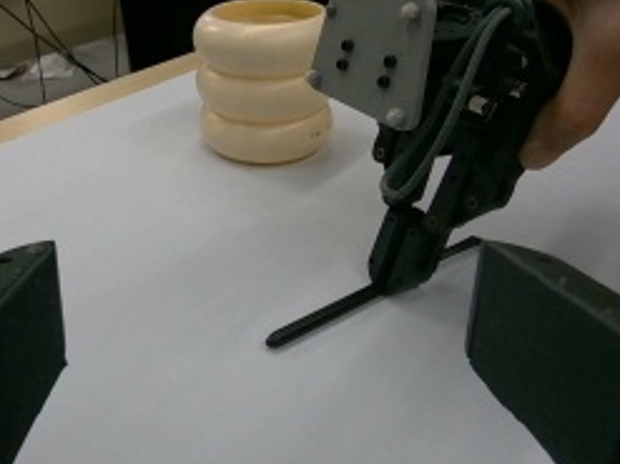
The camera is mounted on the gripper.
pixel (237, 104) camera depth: 36 cm
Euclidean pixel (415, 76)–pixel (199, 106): 33 cm
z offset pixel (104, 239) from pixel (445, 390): 7 cm
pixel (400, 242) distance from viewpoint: 27 cm
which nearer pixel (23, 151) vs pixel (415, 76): pixel (415, 76)
